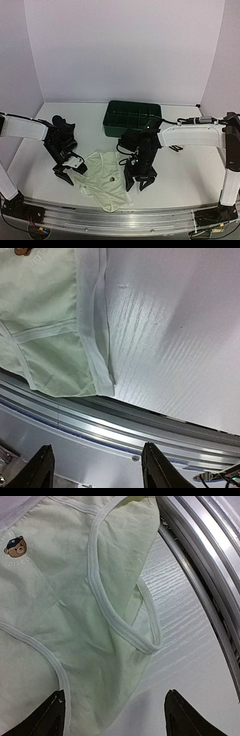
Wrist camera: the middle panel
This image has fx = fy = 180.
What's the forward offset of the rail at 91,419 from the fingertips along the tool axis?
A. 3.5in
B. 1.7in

A

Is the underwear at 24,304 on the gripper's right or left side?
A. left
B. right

A

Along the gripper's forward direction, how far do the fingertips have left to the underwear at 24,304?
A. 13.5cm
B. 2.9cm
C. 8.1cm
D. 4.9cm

C

